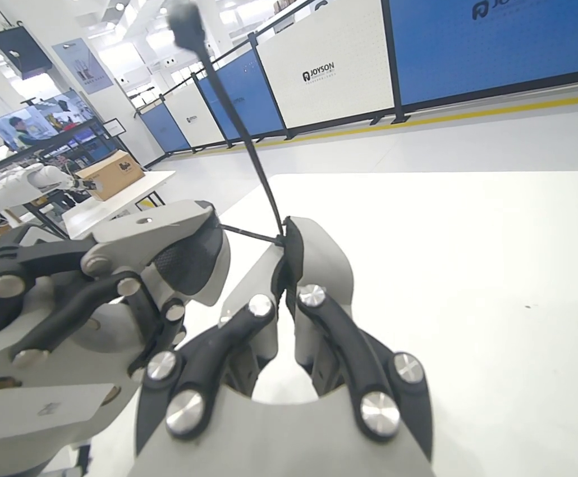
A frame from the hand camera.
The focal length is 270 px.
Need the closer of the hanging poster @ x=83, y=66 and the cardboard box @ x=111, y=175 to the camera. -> cardboard box
